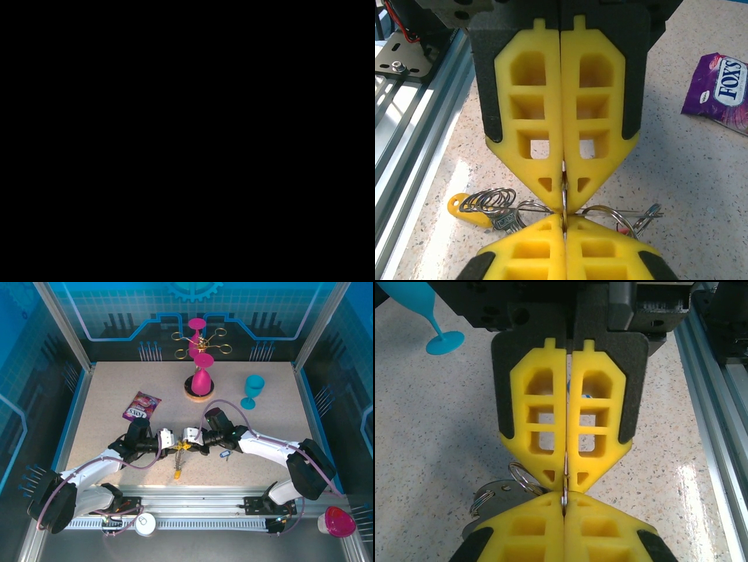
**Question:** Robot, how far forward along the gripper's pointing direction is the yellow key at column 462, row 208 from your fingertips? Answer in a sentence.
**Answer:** Moving straight along its axis, the tool tip reaches the level of the yellow key at column 462, row 208 after 0.082 m.

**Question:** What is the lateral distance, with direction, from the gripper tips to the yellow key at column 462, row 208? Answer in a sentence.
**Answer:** The horizontal offset in the image from the tool tip to the yellow key at column 462, row 208 is 0.088 m to the left.

